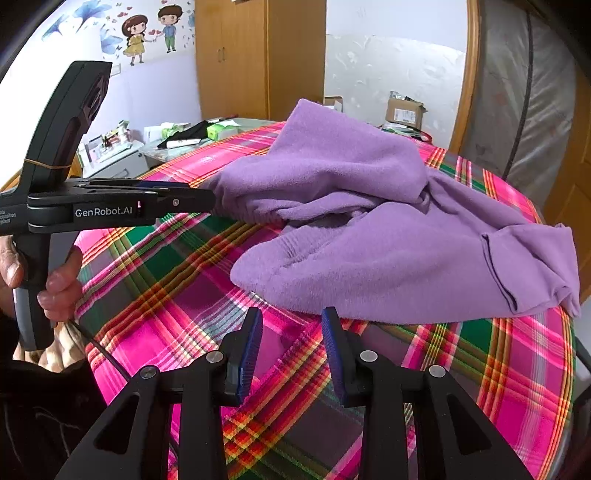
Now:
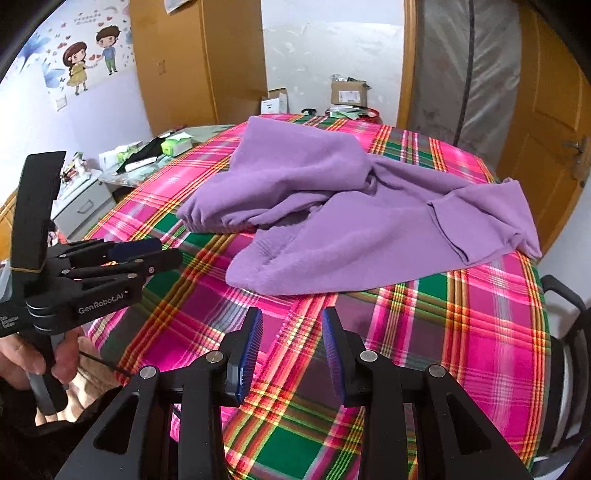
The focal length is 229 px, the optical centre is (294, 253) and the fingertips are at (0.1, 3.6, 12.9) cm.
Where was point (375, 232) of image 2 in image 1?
[425, 256]
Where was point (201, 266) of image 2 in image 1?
[210, 254]
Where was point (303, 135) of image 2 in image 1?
[359, 130]
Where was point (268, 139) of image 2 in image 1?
[318, 126]
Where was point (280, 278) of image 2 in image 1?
[300, 289]
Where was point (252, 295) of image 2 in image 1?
[261, 301]
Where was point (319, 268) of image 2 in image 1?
[355, 287]
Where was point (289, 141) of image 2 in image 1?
[341, 133]
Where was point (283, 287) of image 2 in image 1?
[303, 302]
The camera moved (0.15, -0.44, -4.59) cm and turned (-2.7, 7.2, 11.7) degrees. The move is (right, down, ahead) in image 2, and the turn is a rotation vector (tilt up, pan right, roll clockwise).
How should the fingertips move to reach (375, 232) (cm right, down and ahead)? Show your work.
Match in image 1: (425, 256)
Lens distortion: too large to triangulate
Estimated depth: about 22.9 cm
Right of the camera: about 8.5 cm
Down from the camera: about -2.2 cm
From the fingertips = (right, down, depth) - fingertips = (8.5, -2.2, 22.9) - (0.1, 3.6, 12.9) = (8.4, -5.8, 10.0) cm
Between the fingers? no
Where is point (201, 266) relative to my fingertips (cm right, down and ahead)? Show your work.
Match in image 1: (210, 254)
Lens distortion: too large to triangulate
Estimated depth: about 24.1 cm
Right of the camera: about -10.4 cm
Down from the camera: about 1.5 cm
From the fingertips = (right, down, depth) - fingertips = (-10.4, 1.5, 24.1) - (0.1, 3.6, 12.9) = (-10.5, -2.1, 11.2) cm
Between the fingers? no
